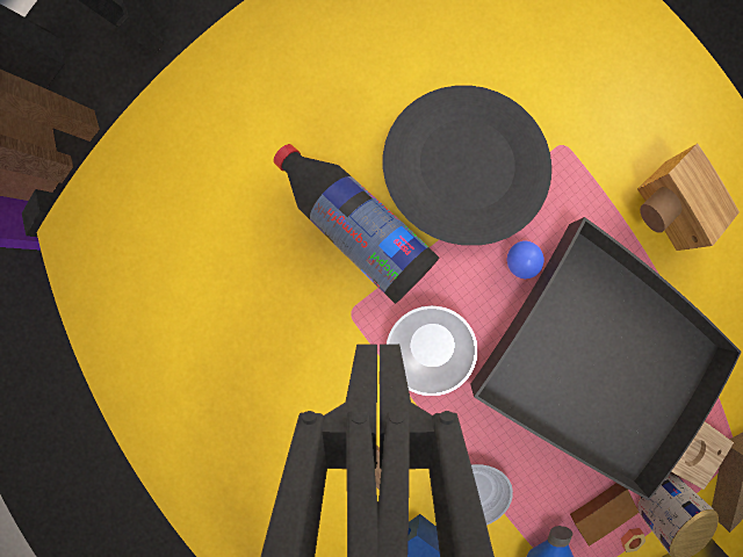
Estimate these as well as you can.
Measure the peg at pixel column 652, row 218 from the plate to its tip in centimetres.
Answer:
3 cm
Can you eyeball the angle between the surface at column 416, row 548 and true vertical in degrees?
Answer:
90°
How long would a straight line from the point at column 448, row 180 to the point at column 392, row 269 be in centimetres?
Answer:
13 cm
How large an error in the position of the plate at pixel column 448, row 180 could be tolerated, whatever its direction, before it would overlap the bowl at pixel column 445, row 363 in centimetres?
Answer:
7 cm
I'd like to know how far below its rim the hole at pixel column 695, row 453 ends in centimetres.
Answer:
1 cm
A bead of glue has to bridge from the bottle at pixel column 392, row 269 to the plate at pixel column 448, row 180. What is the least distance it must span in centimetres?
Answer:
1 cm
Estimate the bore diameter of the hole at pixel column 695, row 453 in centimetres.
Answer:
4 cm
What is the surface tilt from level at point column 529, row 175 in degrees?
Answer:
14°
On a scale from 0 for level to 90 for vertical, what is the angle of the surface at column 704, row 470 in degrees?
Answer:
0°
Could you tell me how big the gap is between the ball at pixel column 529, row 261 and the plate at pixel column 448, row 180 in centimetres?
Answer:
1 cm
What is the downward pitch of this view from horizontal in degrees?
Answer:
79°
